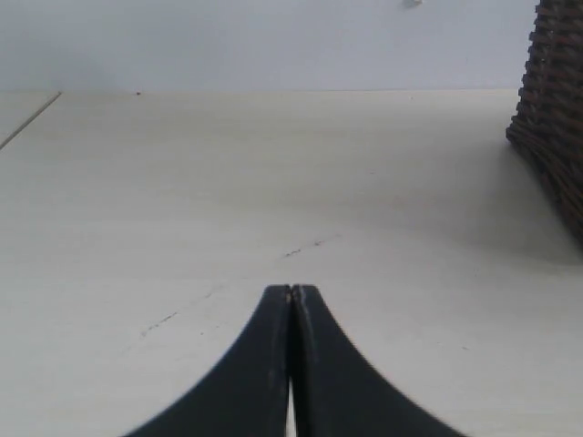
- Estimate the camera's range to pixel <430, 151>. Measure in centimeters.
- roughly 53.0 centimeters
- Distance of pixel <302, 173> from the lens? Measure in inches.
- roughly 19.5 inches
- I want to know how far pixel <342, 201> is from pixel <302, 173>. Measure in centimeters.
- roughly 6.7 centimeters
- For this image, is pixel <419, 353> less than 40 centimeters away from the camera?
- yes
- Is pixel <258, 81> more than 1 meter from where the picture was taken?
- no
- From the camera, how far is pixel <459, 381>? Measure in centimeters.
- roughly 29.2 centimeters
